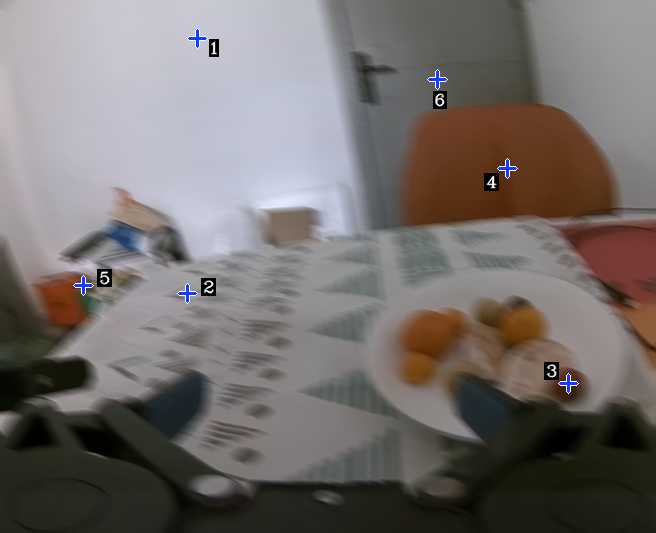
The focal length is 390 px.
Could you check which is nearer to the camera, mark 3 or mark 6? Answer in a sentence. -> When mark 3 and mark 6 are compared by distance to the camera, the closer is mark 3.
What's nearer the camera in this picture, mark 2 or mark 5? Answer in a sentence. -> When mark 2 and mark 5 are compared by distance to the camera, the closer is mark 2.
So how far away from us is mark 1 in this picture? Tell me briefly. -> The camera sees mark 1 at a depth of 154.7 centimetres.
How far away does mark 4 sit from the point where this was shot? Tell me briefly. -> From the lens, mark 4 is about 75.9 centimetres away.
